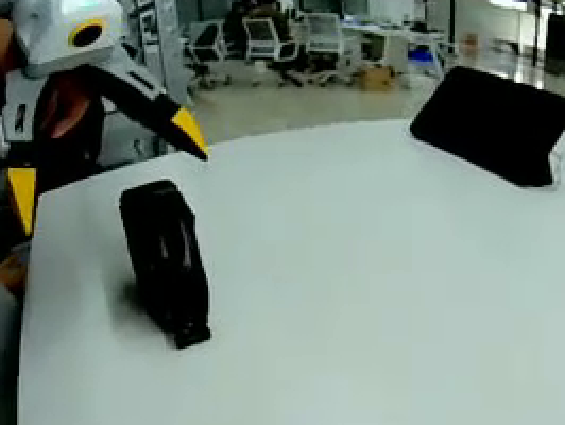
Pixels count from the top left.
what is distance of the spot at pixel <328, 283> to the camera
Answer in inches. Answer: It's about 13.0in away.
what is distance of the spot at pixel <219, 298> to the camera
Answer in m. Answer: The depth is 0.318m.
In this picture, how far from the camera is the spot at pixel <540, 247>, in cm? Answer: Looks like 38.0cm.
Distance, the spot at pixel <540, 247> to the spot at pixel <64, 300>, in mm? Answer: About 427mm apart.
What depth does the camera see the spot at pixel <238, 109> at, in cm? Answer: Its depth is about 343.2cm.
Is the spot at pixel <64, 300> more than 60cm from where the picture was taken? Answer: no
